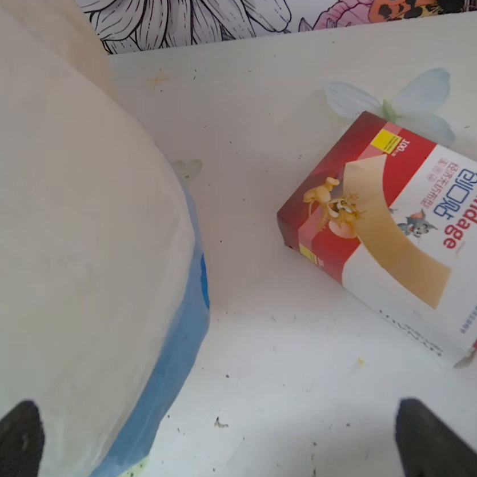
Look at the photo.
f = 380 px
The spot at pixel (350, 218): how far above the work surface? 42 millimeters.
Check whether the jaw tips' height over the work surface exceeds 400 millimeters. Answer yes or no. No.
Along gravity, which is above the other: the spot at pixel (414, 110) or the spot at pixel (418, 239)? The spot at pixel (418, 239).
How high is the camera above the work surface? 277 millimeters.
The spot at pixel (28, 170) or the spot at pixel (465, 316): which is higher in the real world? The spot at pixel (28, 170).
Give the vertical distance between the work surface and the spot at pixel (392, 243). 42 millimeters.
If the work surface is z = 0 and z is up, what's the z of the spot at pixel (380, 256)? 43 millimeters.
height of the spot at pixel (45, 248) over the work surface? 194 millimeters.
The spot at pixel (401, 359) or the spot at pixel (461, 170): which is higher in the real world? The spot at pixel (461, 170).
